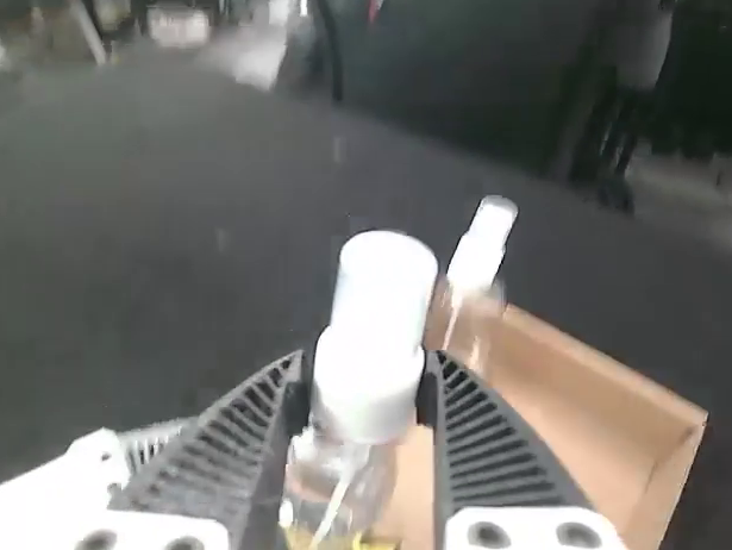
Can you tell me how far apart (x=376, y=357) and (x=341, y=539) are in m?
0.074

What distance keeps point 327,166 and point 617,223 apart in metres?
0.237

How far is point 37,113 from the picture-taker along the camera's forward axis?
547 millimetres

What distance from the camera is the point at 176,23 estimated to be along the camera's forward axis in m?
1.972

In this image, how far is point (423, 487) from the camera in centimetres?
31.1

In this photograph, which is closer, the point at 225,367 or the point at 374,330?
the point at 374,330

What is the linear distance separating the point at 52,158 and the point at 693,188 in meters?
1.400

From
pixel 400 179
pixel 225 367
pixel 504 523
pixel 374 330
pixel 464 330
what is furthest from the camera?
pixel 400 179

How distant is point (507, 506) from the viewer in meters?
0.083

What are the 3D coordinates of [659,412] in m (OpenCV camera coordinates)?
(0.154, 0.072, 0.288)

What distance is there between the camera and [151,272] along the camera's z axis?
1.361 ft

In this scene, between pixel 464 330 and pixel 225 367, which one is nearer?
pixel 464 330

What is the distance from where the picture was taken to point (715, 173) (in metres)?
1.381

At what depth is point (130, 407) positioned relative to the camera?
1.151 feet

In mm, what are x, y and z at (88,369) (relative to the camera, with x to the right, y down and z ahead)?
(-188, 64, 369)

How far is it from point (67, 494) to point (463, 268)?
19.7 centimetres

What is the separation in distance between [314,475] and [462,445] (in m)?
0.062

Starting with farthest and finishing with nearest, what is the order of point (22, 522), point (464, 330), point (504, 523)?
1. point (464, 330)
2. point (22, 522)
3. point (504, 523)

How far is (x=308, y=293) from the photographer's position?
1.288 ft

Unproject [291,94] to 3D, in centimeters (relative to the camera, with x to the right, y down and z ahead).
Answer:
(-7.4, -17.8, 53.2)

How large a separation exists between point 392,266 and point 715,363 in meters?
0.327

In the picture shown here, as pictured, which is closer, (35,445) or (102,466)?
(102,466)

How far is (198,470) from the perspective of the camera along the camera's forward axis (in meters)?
0.085
